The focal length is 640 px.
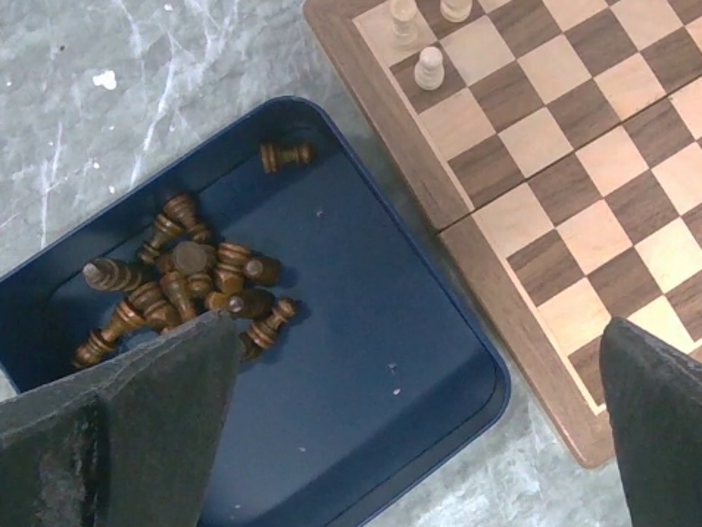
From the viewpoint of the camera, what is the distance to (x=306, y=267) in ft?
1.156

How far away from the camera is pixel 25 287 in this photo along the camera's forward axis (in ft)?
1.076

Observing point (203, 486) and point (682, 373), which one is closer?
point (682, 373)

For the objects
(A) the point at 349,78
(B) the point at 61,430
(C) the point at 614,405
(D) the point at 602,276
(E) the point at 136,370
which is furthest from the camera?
(A) the point at 349,78

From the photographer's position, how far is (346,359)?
34.7 cm

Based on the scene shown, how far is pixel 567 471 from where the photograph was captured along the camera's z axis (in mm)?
334

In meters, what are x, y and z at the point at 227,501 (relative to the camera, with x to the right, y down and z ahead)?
(-0.063, 0.124, 0.347)

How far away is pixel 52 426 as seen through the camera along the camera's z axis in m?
0.087

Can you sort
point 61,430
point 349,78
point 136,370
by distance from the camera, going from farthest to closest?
point 349,78 → point 136,370 → point 61,430

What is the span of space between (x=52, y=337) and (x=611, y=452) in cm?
29.3

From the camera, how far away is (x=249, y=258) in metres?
0.340

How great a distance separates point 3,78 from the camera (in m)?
0.377

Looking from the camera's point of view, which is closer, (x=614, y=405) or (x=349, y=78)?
(x=614, y=405)

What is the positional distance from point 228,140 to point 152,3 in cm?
11.9

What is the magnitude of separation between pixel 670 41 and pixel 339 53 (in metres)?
0.181

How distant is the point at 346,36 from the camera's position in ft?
1.111

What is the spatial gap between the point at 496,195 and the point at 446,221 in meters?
0.030

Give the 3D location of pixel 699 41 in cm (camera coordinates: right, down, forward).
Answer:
(19.1, -12.2, 32.2)

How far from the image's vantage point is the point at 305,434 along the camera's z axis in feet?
1.134

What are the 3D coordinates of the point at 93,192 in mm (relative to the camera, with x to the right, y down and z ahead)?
(-138, -39, 368)

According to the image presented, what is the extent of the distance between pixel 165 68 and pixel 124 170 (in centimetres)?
6.1

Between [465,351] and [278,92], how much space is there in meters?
0.178

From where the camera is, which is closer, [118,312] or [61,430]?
[61,430]
